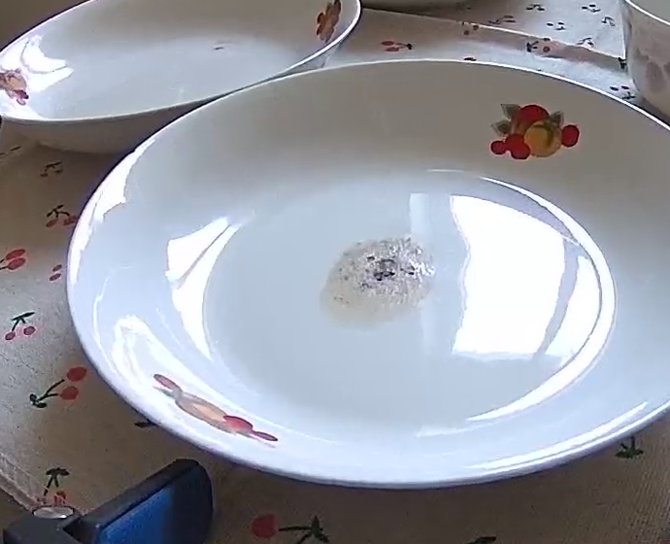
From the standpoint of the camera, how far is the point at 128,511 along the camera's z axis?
0.350 ft

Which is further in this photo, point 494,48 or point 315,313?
point 494,48

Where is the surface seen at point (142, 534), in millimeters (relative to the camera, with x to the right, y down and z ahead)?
(-32, 41, 108)

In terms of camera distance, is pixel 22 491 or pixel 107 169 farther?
pixel 107 169

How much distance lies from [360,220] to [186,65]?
0.17 m

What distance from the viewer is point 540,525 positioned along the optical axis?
0.14 meters

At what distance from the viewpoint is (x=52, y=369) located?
0.20 metres

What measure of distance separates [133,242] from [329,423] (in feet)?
0.26

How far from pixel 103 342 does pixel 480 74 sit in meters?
0.16

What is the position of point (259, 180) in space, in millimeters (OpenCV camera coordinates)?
(-26, -31, 244)

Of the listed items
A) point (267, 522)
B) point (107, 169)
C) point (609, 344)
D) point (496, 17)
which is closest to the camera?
point (267, 522)

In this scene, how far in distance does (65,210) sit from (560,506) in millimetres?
204

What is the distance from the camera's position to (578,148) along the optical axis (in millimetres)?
230

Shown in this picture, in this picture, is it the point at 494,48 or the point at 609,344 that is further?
the point at 494,48

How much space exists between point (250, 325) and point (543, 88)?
0.428ft

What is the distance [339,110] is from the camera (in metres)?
0.26

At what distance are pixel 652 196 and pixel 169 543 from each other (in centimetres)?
16.6

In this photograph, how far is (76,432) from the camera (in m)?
0.18

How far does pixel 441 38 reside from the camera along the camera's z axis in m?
0.36

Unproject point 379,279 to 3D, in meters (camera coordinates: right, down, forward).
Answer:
(0.012, 0.002, 0.206)

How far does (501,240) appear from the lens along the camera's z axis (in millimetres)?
215

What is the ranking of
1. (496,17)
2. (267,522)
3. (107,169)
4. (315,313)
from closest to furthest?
(267,522)
(315,313)
(107,169)
(496,17)

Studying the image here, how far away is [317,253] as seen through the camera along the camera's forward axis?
218mm
